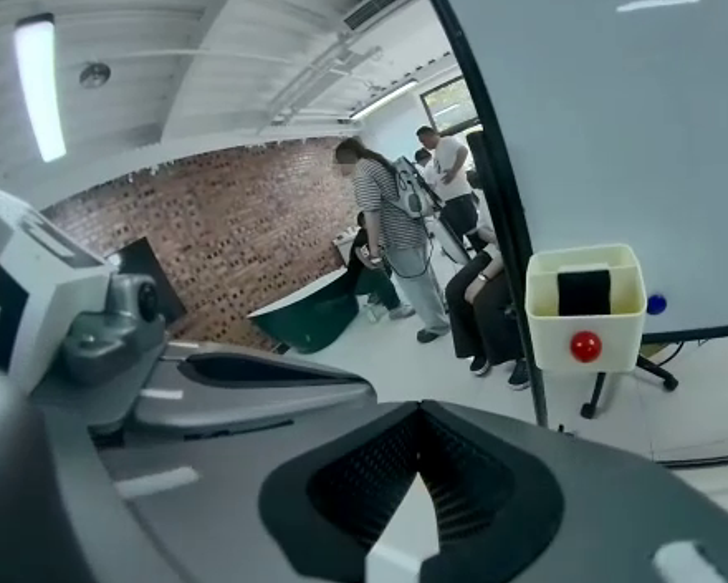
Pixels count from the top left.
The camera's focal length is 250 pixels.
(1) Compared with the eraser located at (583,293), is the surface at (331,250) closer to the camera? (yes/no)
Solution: no
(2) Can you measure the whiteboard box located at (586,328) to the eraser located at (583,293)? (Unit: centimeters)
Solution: 3.5
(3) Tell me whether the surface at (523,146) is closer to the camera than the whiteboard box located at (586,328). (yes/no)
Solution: no
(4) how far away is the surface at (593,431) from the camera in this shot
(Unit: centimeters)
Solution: 67.8
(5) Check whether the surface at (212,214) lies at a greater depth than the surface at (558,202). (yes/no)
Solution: yes
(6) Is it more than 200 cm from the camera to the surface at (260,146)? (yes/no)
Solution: yes
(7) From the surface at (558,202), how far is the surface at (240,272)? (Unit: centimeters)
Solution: 312.0
